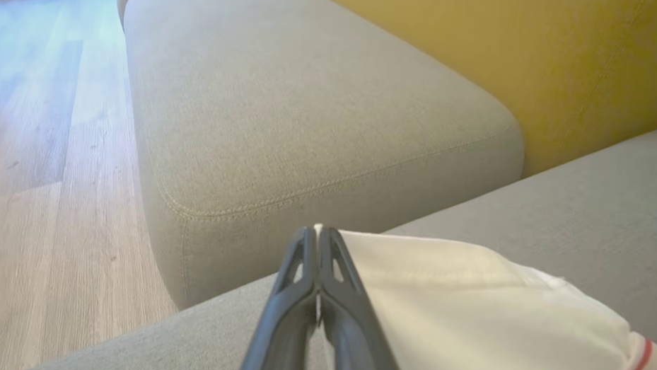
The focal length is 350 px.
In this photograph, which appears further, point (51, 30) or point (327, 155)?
point (51, 30)

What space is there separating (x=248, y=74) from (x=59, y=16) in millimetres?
2325

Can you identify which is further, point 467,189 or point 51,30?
point 51,30

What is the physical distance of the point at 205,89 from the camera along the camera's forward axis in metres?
0.528

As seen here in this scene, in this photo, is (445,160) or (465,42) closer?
(445,160)

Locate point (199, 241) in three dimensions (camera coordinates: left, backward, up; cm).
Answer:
(14.3, -37.5, -6.3)

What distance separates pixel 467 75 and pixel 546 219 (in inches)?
17.04

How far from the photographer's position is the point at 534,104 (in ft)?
1.872

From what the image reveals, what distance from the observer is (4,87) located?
135.5 cm

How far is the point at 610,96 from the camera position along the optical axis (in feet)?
1.707

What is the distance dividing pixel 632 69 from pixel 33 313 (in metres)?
1.089

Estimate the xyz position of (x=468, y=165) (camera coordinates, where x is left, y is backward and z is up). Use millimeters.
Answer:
(-196, -491, 26)

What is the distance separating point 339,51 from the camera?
2.128 feet

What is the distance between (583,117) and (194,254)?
59.0cm

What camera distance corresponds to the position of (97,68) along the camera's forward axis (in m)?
1.489

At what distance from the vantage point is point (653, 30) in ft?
1.517

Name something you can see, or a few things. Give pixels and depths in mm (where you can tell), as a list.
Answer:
- yellow backrest [534, 30]: 545 mm
- garment [485, 334]

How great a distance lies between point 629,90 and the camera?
20.67 inches
